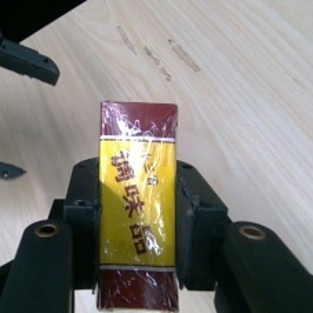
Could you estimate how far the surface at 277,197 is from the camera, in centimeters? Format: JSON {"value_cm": 23.9}
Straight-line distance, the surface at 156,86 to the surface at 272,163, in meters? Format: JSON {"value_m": 0.121}
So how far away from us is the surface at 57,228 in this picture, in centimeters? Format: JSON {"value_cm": 6.9}
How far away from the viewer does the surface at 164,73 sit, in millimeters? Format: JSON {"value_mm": 295}
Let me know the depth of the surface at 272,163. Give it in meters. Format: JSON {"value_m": 0.249}
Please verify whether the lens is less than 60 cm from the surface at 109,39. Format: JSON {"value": true}
